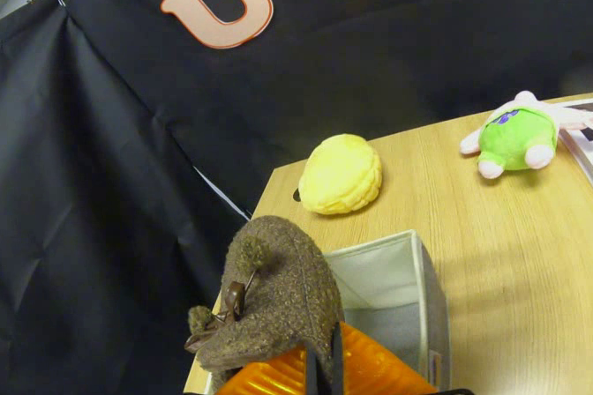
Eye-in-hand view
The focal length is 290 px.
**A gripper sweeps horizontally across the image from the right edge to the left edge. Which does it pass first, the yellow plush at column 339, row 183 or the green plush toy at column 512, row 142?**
the green plush toy

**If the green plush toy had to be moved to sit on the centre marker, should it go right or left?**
left

